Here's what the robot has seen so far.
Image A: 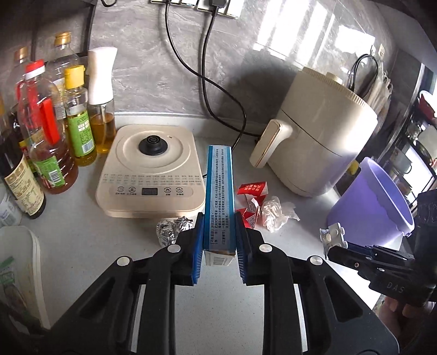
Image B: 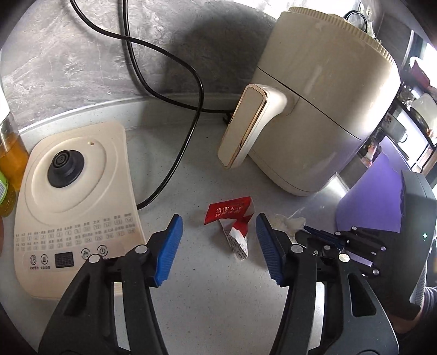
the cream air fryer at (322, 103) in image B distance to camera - 6 inches
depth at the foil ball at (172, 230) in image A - 8 inches
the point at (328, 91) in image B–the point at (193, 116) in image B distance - 9 inches
